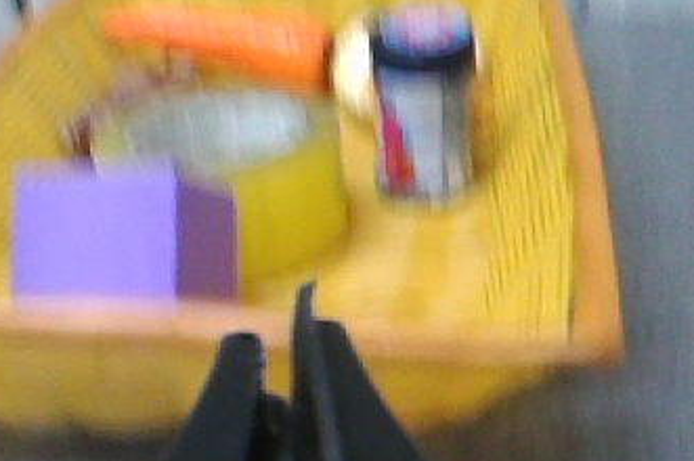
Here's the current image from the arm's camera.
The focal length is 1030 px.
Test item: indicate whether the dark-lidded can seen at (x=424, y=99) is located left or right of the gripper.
right
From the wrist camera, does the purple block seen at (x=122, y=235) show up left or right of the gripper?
left
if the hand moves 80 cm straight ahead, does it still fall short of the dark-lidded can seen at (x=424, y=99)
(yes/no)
no
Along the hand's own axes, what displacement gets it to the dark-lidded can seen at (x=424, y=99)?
right by 6.5 cm; down by 8.0 cm; forward by 33.9 cm
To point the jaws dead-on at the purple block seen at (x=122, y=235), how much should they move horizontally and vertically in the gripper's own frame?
left by 5.0 cm; down by 7.7 cm
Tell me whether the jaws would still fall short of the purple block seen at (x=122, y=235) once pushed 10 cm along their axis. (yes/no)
yes
